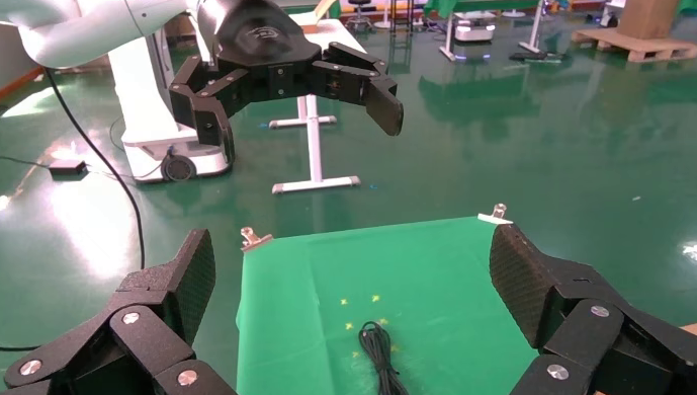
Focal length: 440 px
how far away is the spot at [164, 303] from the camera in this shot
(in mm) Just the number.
105
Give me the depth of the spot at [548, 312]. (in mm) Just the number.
117
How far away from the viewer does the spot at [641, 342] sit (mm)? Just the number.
99
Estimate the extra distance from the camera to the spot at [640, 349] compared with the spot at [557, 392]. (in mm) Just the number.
21
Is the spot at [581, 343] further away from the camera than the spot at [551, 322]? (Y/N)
N
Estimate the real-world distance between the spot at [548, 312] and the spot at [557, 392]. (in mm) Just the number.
43
